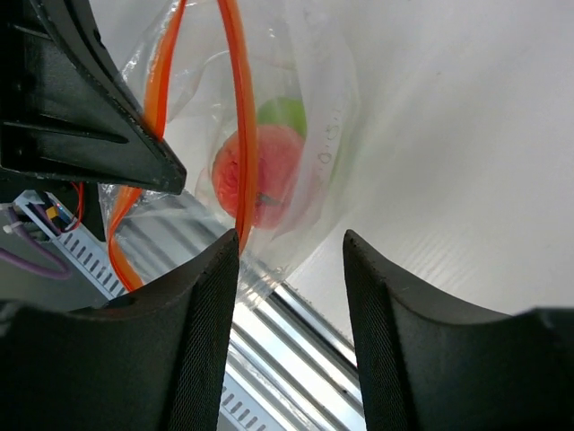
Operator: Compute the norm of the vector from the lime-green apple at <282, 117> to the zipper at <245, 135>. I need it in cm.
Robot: About 16.9 centimetres.
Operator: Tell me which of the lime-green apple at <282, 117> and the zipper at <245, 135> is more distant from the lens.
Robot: The lime-green apple is the farther one.
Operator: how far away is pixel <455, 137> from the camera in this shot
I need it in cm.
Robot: I'd estimate 31.8 centimetres.
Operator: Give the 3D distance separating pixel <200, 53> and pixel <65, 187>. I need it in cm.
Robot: Close to 20.9 centimetres.
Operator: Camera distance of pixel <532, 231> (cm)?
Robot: Somewhere near 30.7 centimetres.
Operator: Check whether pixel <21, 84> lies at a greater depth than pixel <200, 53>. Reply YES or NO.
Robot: NO
